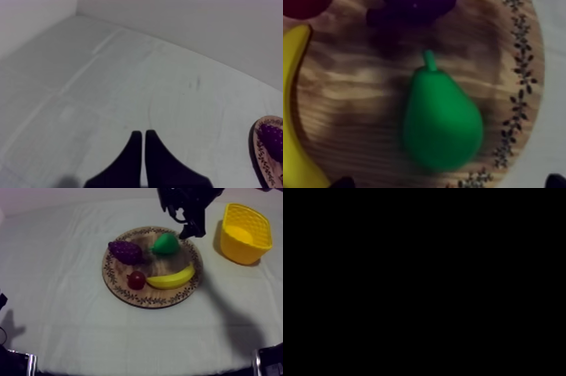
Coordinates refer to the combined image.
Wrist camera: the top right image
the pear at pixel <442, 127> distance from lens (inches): 8.3
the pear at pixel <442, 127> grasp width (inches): 2.3
